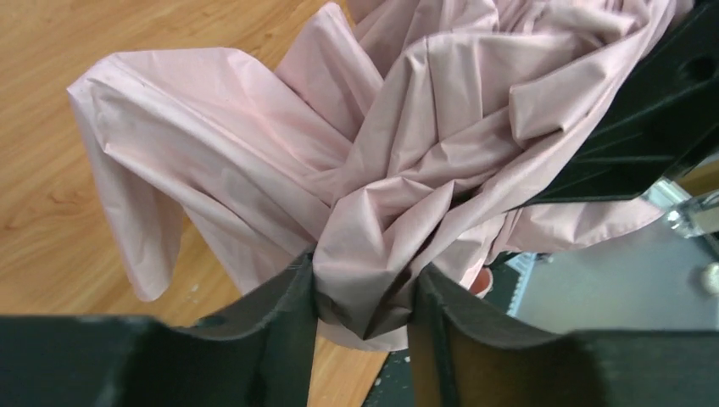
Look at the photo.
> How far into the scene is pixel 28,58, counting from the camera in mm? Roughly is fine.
385
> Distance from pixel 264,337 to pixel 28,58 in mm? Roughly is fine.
501
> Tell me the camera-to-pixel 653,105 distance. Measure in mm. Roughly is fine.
116
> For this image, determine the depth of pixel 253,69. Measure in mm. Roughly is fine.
156
